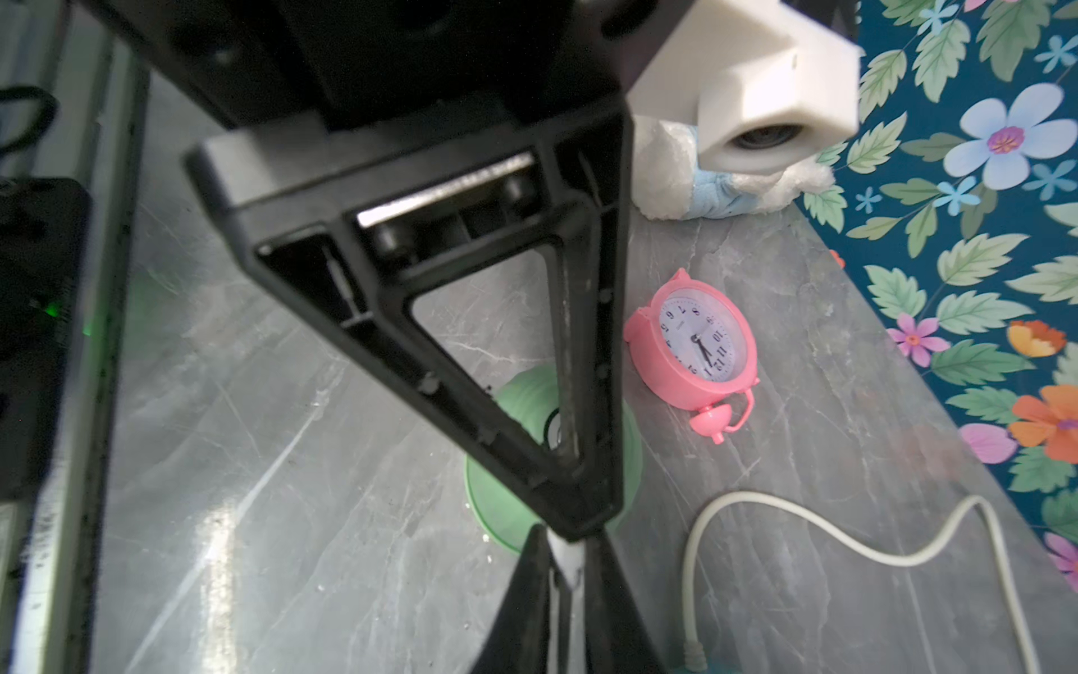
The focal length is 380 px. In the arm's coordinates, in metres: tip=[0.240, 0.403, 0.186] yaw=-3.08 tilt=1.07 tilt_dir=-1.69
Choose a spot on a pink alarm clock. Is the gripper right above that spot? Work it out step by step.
Pink alarm clock: pixel (690, 340)
Where the gripper would land: (558, 543)
Offset right in the image ≈ 0.160 m
Offset up in the image ≈ 0.160 m
Image right, in the arm's axes = (cos(yaw), sin(yaw)) = (cos(-3.08), sin(-3.08)) = (-0.998, -0.062)
Image up, in the arm's axes = (-sin(yaw), cos(yaw)) = (0.062, -0.998)
Move = offset right × image right + offset up × image up = 0.160 × (-0.998, -0.062) + 0.160 × (0.062, -0.998) = (-0.150, -0.170) m
Target = tip + move = (0.240, 0.403) + (-0.150, -0.170) = (0.090, 0.233) m
Length of the move = √((-0.150)² + (-0.170)²) = 0.227 m
Lined up (within 0.02 m)? 0.227 ≥ 0.02, so no
